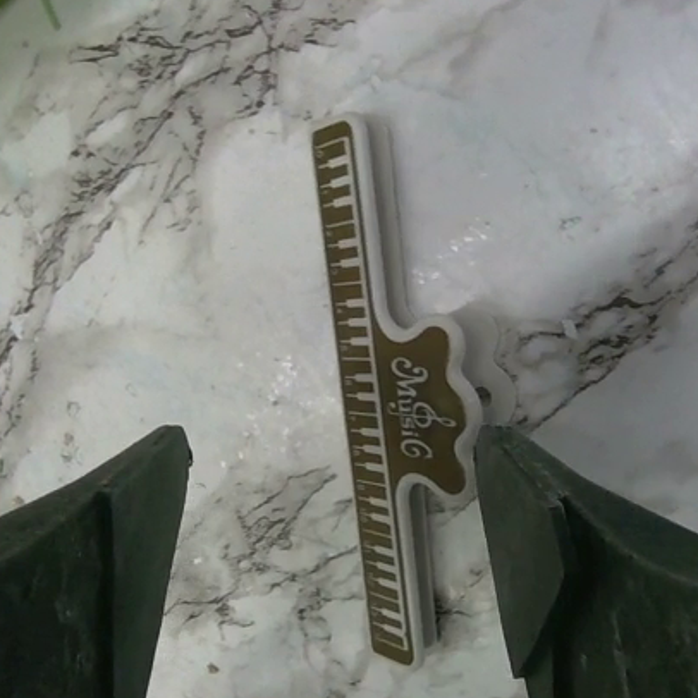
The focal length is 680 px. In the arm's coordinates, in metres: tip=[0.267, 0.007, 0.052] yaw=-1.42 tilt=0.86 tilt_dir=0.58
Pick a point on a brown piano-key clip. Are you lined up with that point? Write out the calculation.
Brown piano-key clip: pixel (385, 422)
Going straight down, the gripper lands at: (381, 414)
Gap right in the image ≈ 0.001 m
Gap up in the image ≈ -0.002 m
Image right, in the arm's axes = (cos(yaw), sin(yaw)) = (cos(-1.42), sin(-1.42)) = (0.150, -0.989)
Image up, in the arm's axes = (-sin(yaw), cos(yaw)) = (0.989, 0.150)
Move = gap right * image right + gap up * image up = 0.001 * (0.150, -0.989) + (-0.002) * (0.989, 0.150) = (-0.002, -0.001) m
New position = tip + move = (0.267, 0.007) + (-0.002, -0.001) = (0.265, 0.006) m
Length of the move = sqrt((-0.002)^2 + (-0.001)^2) = 0.002 m
Lined up (within 0.02 m)? 0.002 < 0.02, so yes
